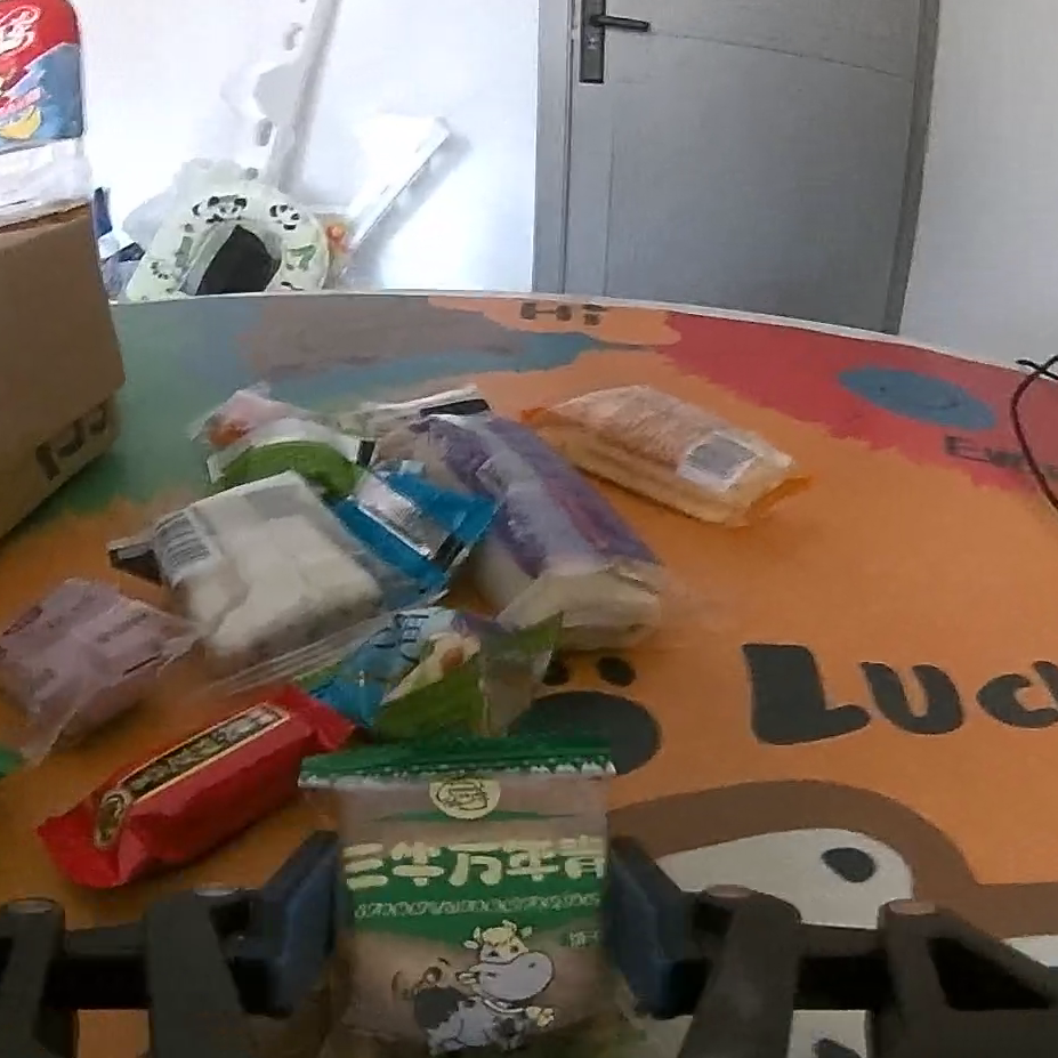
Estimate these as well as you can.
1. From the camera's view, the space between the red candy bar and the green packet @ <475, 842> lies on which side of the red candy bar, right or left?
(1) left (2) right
(2) right
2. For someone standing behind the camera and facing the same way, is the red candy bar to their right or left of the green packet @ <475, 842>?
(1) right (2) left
(2) left
